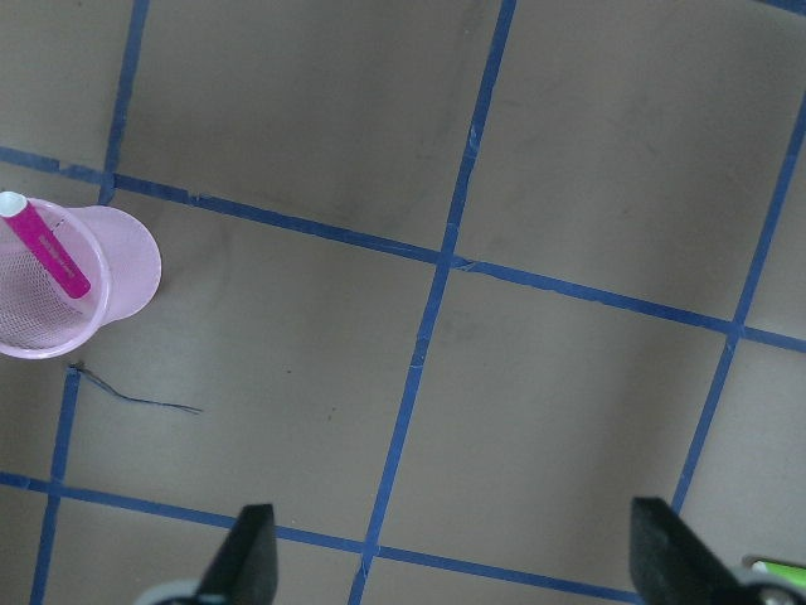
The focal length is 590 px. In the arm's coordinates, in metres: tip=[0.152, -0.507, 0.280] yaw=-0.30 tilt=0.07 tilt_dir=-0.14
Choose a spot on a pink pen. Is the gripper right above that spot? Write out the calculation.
Pink pen: pixel (18, 211)
Where the gripper would land: (397, 341)
Error right in the picture ≈ -0.200 m
Error up in the picture ≈ 0.095 m
Picture right, in the arm's axes = (cos(yaw), sin(yaw)) = (cos(-0.30), sin(-0.30)) = (0.955, -0.296)
Picture up, in the arm's axes = (-sin(yaw), cos(yaw)) = (0.296, 0.955)
Move = error right · picture right + error up · picture up = -0.200 · (0.955, -0.296) + 0.095 · (0.296, 0.955) = (-0.163, 0.150) m
Goal = tip + move = (0.152, -0.507) + (-0.163, 0.150) = (-0.011, -0.357) m
Distance to move = √((-0.163)² + 0.150²) = 0.222 m
Lined up (within 0.02 m)? 0.222 ≥ 0.02, so no
